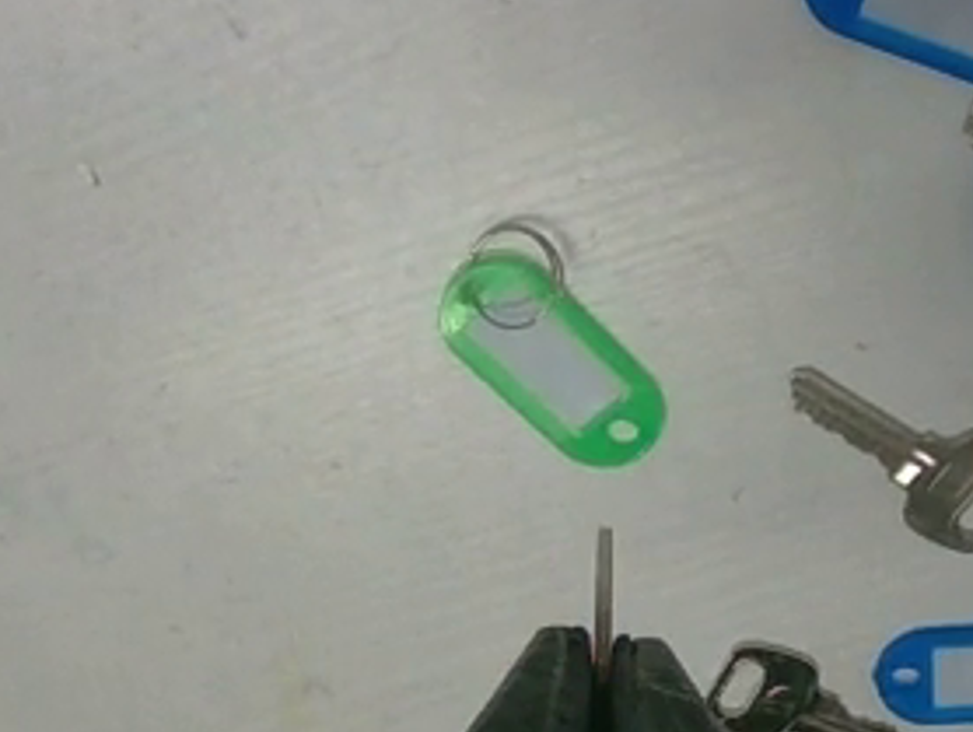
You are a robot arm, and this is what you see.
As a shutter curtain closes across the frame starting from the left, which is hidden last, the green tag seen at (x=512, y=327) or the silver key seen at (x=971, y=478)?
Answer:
The silver key
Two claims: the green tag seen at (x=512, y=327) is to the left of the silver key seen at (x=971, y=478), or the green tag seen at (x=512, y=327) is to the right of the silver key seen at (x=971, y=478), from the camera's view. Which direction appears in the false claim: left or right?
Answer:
Right
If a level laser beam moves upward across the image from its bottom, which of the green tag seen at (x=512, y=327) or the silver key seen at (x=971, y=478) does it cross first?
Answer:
The silver key
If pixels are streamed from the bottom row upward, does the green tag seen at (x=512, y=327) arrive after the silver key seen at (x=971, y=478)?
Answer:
Yes
